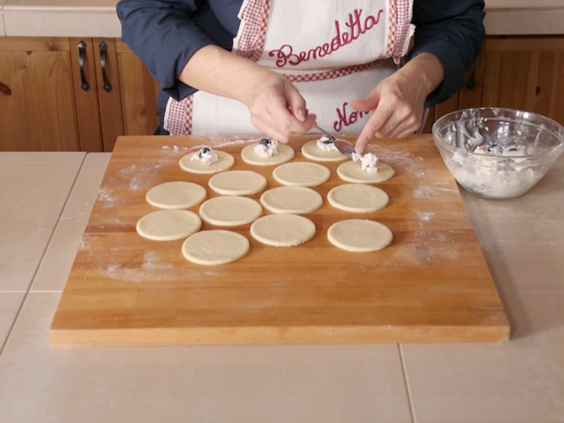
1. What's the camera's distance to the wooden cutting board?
5.1 feet.
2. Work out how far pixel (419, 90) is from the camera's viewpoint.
6.4 feet.
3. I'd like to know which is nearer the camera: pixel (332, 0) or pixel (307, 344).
Pixel (307, 344).
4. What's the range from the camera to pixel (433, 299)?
5.0 feet.
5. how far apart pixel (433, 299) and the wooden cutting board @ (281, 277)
0.7 feet.
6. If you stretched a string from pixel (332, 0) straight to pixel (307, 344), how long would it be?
2.5 feet.
